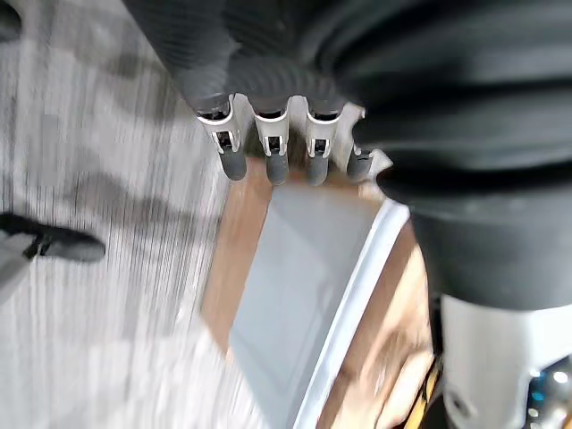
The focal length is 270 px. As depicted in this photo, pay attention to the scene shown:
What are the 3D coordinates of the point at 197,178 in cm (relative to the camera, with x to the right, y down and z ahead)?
(-23.2, -11.0, 64.5)

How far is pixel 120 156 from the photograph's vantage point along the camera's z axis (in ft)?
1.782

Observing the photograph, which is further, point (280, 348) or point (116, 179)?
point (116, 179)

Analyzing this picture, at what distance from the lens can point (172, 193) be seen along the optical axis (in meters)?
0.623

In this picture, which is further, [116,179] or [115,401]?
[115,401]

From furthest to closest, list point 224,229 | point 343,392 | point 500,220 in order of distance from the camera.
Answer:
point 224,229 > point 343,392 > point 500,220

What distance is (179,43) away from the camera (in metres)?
0.062

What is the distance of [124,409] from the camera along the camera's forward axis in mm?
756

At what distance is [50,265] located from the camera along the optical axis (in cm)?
53.8

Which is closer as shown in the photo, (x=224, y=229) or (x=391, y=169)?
(x=391, y=169)

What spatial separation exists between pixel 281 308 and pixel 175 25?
45.1 centimetres

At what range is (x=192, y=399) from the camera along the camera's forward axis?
0.896 meters

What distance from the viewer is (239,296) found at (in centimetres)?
61.2

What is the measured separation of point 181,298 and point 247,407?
0.660 metres

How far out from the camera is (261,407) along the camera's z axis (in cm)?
47.6

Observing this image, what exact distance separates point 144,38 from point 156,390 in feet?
2.954

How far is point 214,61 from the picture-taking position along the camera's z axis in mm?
67

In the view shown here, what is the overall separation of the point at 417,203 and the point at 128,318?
77.8 cm

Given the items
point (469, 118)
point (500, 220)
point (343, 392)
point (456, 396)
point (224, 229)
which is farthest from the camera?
point (224, 229)

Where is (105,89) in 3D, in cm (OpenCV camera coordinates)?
(-35.0, -25.0, 49.4)

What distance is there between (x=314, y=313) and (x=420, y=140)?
1.213 ft

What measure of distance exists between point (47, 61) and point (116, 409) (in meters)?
0.852

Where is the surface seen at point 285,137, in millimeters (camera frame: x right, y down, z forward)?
(-4, -45, 138)
